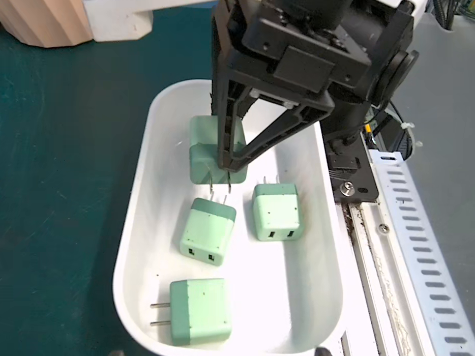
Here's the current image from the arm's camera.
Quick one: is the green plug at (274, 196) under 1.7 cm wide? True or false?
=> false
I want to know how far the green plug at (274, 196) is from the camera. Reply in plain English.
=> Estimated at 30.7 cm.
